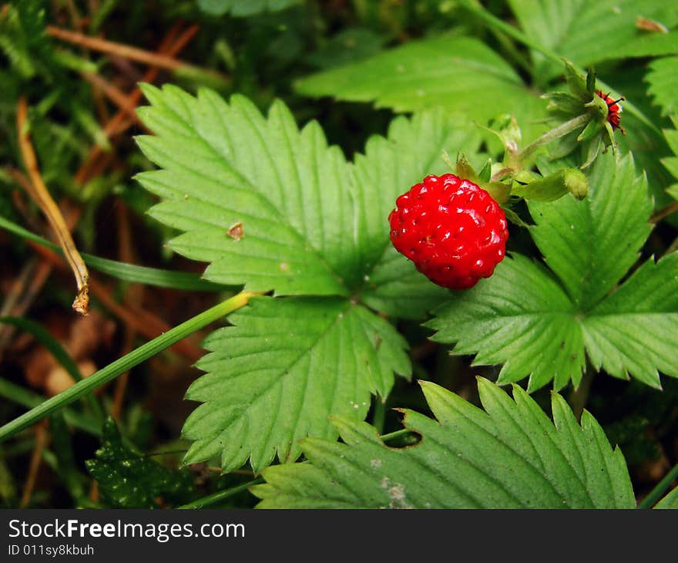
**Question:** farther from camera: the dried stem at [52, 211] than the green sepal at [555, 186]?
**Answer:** yep

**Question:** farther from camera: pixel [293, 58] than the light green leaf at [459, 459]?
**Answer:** yep

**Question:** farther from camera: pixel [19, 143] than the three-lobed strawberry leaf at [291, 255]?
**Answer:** yep

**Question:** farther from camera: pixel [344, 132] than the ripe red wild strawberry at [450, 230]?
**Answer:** yep

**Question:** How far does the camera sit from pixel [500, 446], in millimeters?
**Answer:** 109 millimeters

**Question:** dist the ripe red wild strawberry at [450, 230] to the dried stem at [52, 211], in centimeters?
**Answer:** 6.4 centimeters

